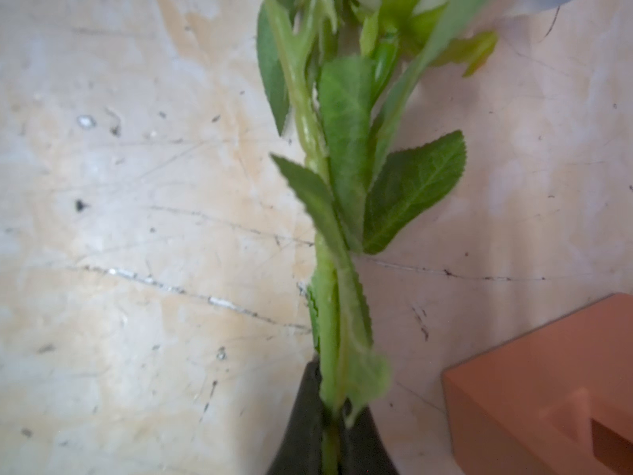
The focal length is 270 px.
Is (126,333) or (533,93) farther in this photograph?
(533,93)

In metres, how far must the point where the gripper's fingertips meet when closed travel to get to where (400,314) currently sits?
0.04

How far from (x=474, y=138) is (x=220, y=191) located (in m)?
0.10

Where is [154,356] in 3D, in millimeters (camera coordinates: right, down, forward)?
(-54, 37, 91)

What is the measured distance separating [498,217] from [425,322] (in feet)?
0.18

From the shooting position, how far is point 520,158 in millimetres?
117

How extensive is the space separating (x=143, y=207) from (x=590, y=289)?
208 millimetres

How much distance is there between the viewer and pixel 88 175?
8.3cm

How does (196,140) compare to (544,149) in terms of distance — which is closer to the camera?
(196,140)

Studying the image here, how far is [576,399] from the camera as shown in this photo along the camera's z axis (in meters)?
0.09

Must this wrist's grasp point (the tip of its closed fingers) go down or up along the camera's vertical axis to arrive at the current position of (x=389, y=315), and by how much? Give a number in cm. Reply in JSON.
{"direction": "up", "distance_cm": 1.9}

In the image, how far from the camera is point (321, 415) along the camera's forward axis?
0.245ft

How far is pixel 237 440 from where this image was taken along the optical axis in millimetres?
100

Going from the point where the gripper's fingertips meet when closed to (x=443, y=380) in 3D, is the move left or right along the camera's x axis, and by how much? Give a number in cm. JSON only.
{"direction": "right", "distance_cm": 5.2}

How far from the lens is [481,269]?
0.385 feet

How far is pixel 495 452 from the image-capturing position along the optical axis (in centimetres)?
9.2

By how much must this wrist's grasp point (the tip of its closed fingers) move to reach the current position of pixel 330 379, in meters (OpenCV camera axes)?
(-0.001, -0.014, -0.024)

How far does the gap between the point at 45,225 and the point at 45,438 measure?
6.2cm

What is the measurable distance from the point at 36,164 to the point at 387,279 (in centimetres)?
11.8

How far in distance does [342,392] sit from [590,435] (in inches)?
3.70

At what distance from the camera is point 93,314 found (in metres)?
0.09

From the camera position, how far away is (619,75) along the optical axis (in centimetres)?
12.6

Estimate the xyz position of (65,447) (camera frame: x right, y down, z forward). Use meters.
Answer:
(-0.079, 0.062, 0.088)

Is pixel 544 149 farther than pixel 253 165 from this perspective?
Yes

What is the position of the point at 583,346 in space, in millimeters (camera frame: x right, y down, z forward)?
(113, 43, 107)
